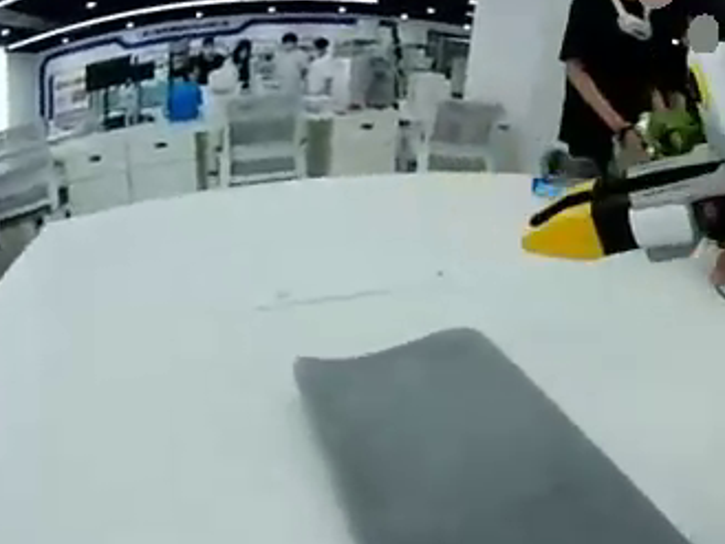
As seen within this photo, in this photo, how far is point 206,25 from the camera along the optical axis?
5.507m

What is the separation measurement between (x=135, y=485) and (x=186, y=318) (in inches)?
9.37

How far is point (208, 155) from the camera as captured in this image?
264.9 cm

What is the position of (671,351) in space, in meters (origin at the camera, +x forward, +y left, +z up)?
(0.434, -0.340, -0.079)

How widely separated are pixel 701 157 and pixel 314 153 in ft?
8.940

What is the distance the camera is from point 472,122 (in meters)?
2.912

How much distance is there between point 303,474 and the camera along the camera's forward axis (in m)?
0.296

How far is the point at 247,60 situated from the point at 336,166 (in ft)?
13.086

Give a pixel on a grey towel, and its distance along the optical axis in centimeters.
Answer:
(518, 496), 26.9 centimeters

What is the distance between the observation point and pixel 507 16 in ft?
11.097

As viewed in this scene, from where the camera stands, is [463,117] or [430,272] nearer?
[430,272]

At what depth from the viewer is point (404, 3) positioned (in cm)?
600.0

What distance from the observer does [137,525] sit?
0.822 feet

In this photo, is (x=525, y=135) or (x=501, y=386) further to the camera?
(x=525, y=135)

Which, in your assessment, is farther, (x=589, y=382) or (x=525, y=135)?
(x=525, y=135)

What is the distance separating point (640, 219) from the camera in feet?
0.678

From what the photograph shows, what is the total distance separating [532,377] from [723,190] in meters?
0.259

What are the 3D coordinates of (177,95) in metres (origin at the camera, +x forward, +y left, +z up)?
(3.080, 1.404, 1.312)
